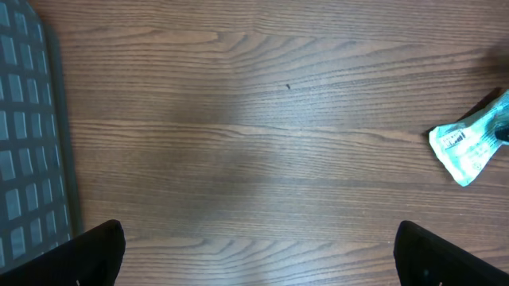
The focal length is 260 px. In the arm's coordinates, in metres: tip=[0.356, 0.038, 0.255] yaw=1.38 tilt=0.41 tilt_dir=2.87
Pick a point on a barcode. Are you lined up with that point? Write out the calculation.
Barcode: at (453, 138)
Where the gripper would land: (248, 158)
Gap right in the picture ≈ 0.275 m
Gap up in the picture ≈ 0.031 m
Picture right, in the arm's axes = (cos(yaw), sin(yaw)) = (cos(1.38), sin(1.38)) = (0.190, 0.982)
Picture up, in the arm's axes = (-sin(yaw), cos(yaw)) = (-0.982, 0.190)
Move = gap right × picture right + gap up × picture up = 0.275 × (0.190, 0.982) + 0.031 × (-0.982, 0.190) = (0.022, 0.276) m
Target = tip + move = (0.356, 0.038) + (0.022, 0.276) = (0.378, 0.314) m
Length of the move = √(0.022² + 0.276²) = 0.277 m
Lined up (within 0.02 m)? 0.277 ≥ 0.02, so no
